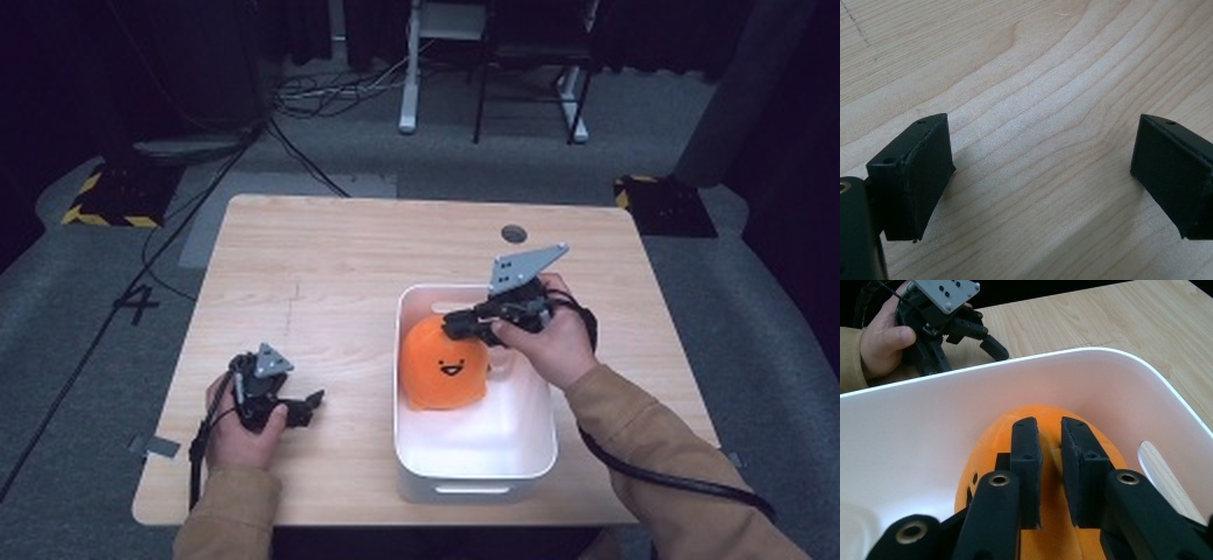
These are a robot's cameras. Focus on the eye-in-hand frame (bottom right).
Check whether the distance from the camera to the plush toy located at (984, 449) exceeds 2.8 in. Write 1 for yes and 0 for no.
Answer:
1
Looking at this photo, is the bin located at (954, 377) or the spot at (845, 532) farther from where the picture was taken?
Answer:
The spot at (845, 532).
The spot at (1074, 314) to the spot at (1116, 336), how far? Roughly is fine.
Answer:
3 in.
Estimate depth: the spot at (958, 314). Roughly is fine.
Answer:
12 in.
